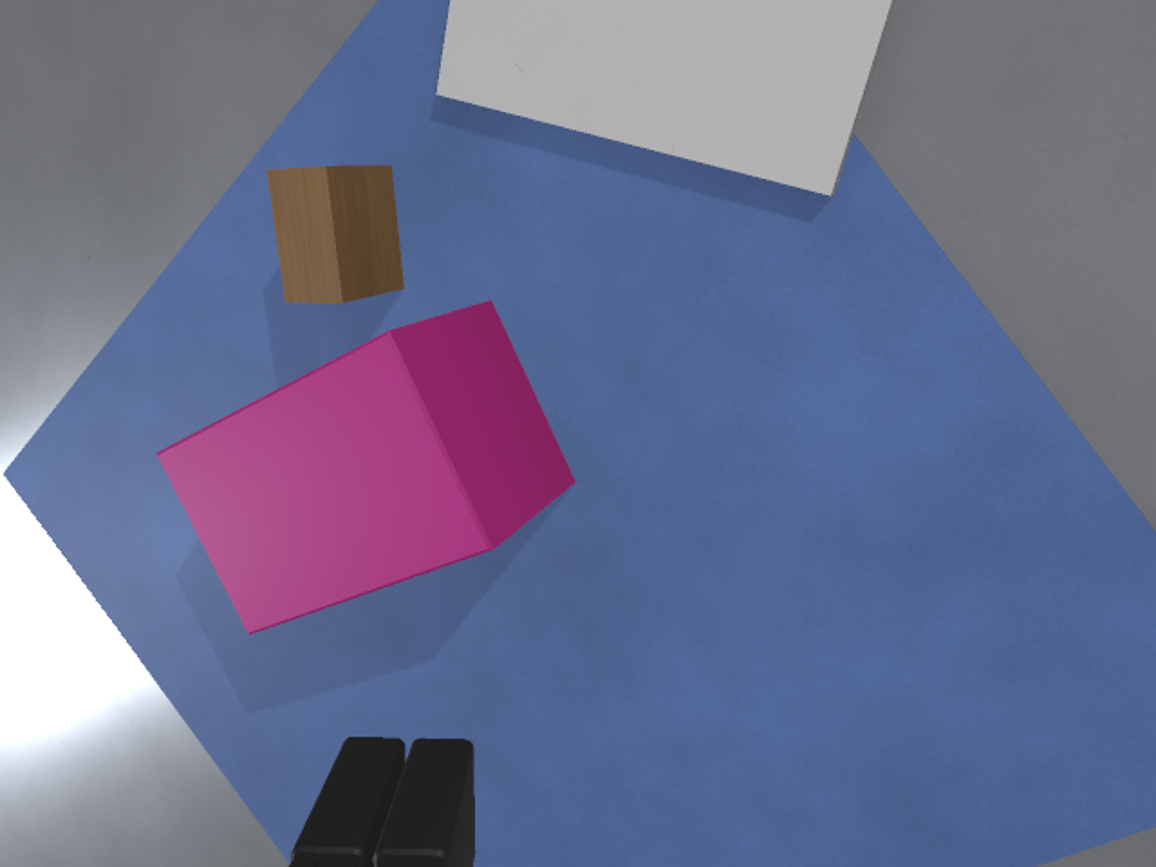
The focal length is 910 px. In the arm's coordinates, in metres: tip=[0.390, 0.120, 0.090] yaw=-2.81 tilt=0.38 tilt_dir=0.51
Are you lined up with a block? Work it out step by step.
Block: pixel (336, 232)
Spot straight below the gripper: (649, 525)
Offset right in the picture ≈ -0.075 m
Offset up in the picture ≈ 0.074 m
Picture right, in the arm's axes = (cos(yaw), sin(yaw)) = (cos(-2.81), sin(-2.81)) = (-0.946, -0.326)
Picture up, in the arm's axes = (-sin(yaw), cos(yaw)) = (0.326, -0.946)
Move = offset right × picture right + offset up × picture up = -0.075 × (-0.946, -0.326) + 0.074 × (0.326, -0.946) = (0.095, -0.046) m
New position = tip + move = (0.390, 0.120) + (0.095, -0.046) = (0.485, 0.074) m
Length of the move = √(0.095² + (-0.046)²) = 0.106 m
Lined up (within 0.02 m)? 0.106 ≥ 0.02, so no
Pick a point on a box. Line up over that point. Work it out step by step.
Box: pixel (371, 468)
Spot straight below the gripper: (649, 525)
Offset right in the picture ≈ -0.052 m
Offset up in the picture ≈ 0.024 m
Picture right, in the arm's axes = (cos(yaw), sin(yaw)) = (cos(-2.81), sin(-2.81)) = (-0.946, -0.326)
Picture up, in the arm's axes = (-sin(yaw), cos(yaw)) = (0.326, -0.946)
Move = offset right × picture right + offset up × picture up = -0.052 × (-0.946, -0.326) + 0.024 × (0.326, -0.946) = (0.057, -0.006) m
New position = tip + move = (0.390, 0.120) + (0.057, -0.006) = (0.447, 0.114) m
Length of the move = √(0.057² + (-0.006)²) = 0.057 m
Lined up to begin with (within 0.02 m)? 0.057 ≥ 0.02, so no
